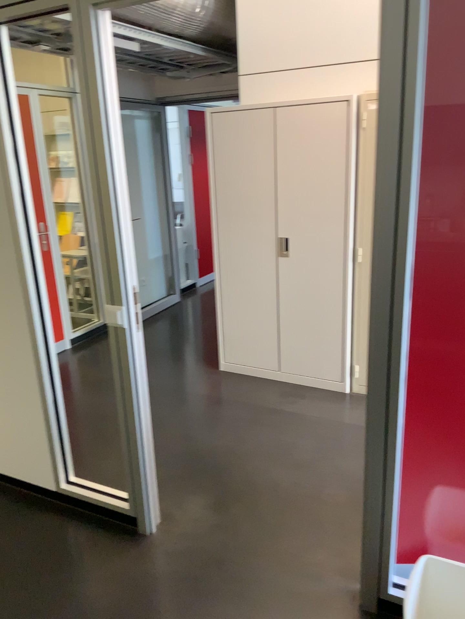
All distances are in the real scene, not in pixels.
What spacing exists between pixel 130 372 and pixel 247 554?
90 centimetres

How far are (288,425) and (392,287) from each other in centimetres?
180

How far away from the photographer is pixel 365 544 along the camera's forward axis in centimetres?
178

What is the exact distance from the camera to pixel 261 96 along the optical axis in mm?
3762

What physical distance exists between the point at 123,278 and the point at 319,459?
150 centimetres

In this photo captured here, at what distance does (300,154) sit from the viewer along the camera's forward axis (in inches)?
126

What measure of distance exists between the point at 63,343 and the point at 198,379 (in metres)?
1.32

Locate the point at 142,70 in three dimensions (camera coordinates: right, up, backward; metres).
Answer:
(-0.77, 2.03, -4.48)

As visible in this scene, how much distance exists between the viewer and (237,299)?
3.73m

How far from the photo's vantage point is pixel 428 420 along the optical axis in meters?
1.79

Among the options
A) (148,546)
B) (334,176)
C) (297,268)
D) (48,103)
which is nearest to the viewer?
(148,546)

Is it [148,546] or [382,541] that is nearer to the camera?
[382,541]

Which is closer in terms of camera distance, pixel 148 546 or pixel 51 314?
pixel 148 546

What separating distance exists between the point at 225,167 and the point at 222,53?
1.23 metres

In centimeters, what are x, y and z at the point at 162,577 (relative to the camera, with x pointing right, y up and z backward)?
(-27, -109, -203)

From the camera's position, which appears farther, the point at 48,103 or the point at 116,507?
the point at 48,103

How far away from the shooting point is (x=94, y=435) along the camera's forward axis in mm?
3037

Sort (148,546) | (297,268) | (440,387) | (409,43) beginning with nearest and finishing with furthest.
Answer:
(409,43) → (440,387) → (148,546) → (297,268)

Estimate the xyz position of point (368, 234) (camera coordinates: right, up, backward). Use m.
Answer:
(0.85, 0.42, -3.20)

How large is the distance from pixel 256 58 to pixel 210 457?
2.75 m

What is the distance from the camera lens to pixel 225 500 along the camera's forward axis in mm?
2465

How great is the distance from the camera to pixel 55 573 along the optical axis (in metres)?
2.08

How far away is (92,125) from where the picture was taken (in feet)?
5.91
